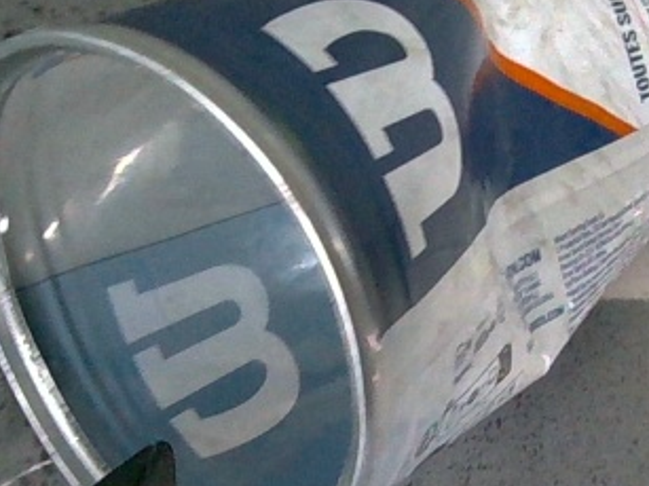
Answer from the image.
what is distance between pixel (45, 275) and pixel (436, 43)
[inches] About 2.8in.
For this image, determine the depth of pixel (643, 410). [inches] It's about 14.2in away.
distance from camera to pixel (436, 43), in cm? 12.6cm.
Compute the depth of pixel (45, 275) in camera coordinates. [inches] Maybe 5.5in.
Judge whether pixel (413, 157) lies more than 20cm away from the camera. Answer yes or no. no
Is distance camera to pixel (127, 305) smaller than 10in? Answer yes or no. yes
